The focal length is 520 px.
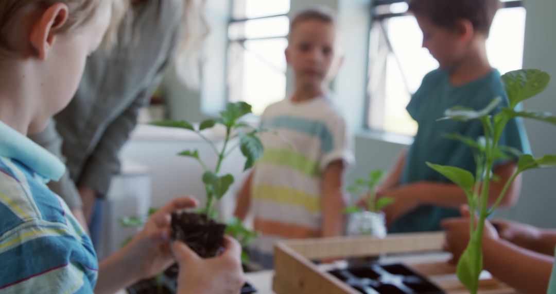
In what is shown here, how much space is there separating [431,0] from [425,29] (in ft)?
0.21

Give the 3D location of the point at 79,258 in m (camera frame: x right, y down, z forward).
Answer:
(-0.21, 0.12, 0.55)

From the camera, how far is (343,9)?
11.7 feet

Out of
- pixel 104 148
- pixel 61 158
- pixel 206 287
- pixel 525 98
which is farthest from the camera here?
pixel 104 148

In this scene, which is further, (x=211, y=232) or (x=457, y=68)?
(x=457, y=68)

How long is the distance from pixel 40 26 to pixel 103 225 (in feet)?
6.55

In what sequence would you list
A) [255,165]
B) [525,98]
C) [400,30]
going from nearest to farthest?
[525,98], [255,165], [400,30]

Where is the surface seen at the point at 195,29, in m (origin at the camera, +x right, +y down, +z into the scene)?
(-0.23, -0.33, 1.44)

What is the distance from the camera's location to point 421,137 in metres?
1.36

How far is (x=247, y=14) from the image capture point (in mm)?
5465

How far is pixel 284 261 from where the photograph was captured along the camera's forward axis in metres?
0.90

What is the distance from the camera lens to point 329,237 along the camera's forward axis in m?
1.55

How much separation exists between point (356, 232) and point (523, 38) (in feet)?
1.73

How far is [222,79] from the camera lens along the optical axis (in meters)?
6.05

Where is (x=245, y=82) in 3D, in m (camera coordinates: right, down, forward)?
(-0.35, -0.69, 5.64)

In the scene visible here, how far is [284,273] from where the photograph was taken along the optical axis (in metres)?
0.90

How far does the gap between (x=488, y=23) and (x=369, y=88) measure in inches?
103

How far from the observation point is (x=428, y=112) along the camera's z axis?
50.9 inches

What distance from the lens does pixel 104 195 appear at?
1.45m

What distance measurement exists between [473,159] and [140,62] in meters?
0.88

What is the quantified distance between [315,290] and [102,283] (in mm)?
328

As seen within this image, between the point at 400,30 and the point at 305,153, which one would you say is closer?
the point at 305,153
